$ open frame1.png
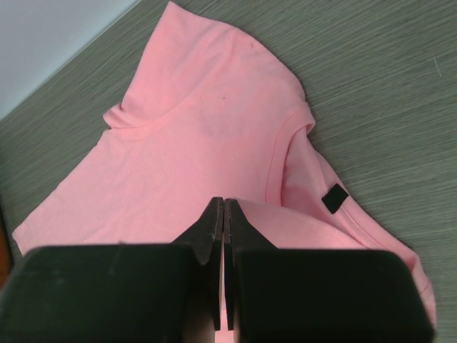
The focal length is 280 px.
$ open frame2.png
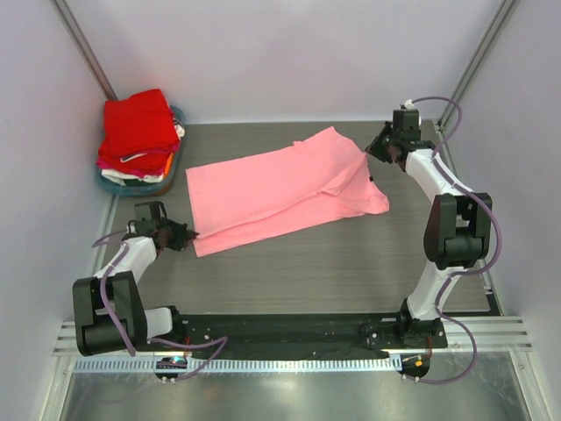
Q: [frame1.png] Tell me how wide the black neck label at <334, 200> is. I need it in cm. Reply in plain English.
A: Approximately 2.0 cm.
